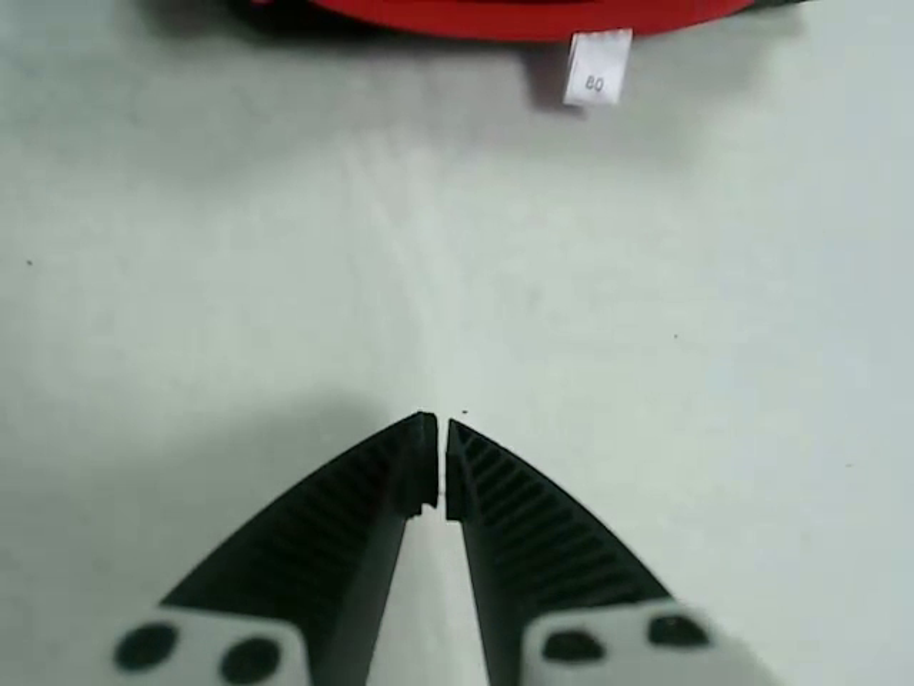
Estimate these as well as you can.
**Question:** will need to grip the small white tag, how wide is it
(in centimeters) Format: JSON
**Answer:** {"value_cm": 1.5}

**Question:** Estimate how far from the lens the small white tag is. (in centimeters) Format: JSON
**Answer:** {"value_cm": 15.2}

